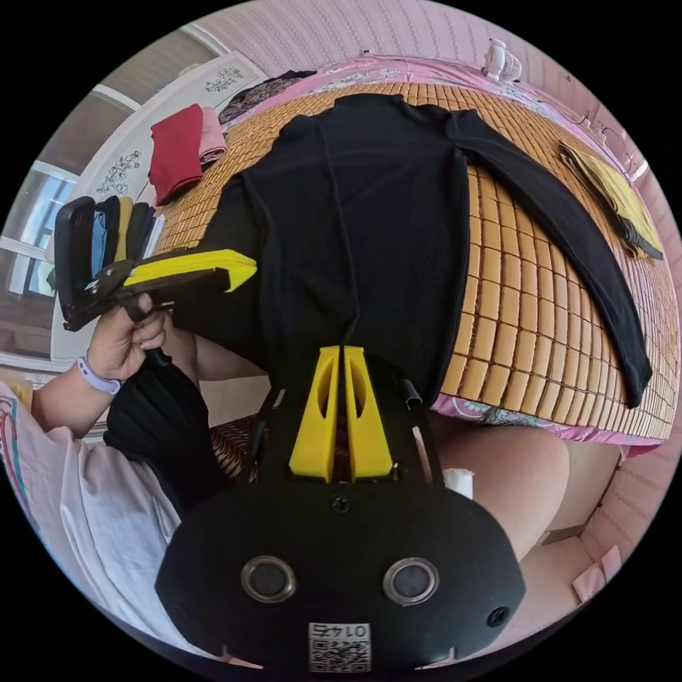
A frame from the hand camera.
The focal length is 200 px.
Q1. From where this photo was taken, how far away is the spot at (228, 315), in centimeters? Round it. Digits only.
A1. 25

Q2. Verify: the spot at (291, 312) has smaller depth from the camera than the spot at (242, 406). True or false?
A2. true

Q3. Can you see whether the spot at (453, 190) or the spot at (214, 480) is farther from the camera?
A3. spot at (214, 480)

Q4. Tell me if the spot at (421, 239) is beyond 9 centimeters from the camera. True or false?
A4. true

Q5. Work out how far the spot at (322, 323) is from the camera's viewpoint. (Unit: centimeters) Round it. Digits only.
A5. 20

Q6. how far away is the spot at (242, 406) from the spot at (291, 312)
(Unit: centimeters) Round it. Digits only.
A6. 89

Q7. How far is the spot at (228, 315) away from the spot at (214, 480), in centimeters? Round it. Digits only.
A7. 24

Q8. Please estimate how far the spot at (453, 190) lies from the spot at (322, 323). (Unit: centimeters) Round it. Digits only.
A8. 22

